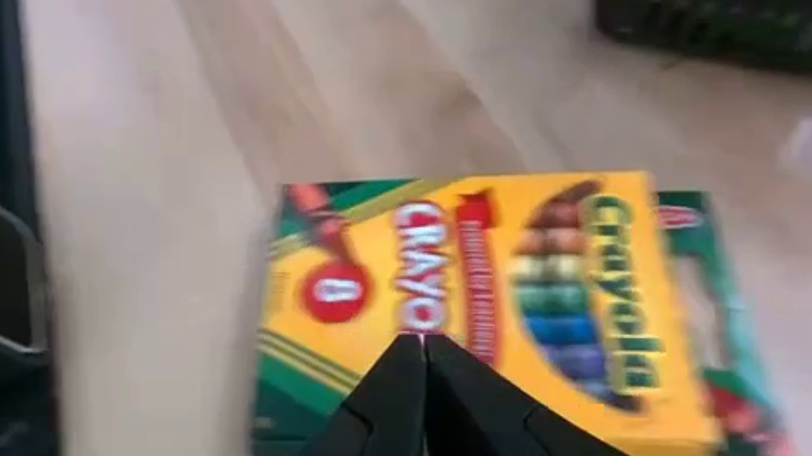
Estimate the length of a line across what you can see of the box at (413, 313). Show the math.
Physical size ~ 9.5 cm
Edge pixels: (265, 311), (683, 318)
Apparent size = sqrt((683 - 265)**2 + (318 - 311)**2) = 418 px
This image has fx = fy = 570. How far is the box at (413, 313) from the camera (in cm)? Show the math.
Distance from the camera = focal length * physical size / apparent size = 570 * 9.5 / 418 = 13.0 cm
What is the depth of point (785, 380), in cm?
12.5
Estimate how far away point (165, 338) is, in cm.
14.8
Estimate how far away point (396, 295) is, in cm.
13.4
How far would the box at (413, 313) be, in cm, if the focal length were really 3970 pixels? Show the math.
Distance from the camera = focal length * physical size / apparent size = 3970 * 9.5 / 418 = 90.2 cm
